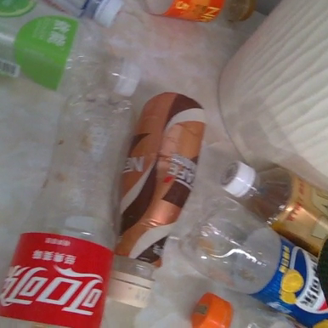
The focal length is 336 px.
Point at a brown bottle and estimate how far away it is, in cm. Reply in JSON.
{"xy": [160, 175], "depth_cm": 25.0}
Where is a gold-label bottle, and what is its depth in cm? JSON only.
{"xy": [309, 213], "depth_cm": 28.6}
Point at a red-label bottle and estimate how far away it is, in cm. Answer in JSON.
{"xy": [54, 285], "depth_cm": 18.1}
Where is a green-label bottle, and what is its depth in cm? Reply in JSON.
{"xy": [24, 39], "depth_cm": 25.2}
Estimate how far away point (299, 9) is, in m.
0.290
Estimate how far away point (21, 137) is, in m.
0.272
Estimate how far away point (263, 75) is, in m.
0.324
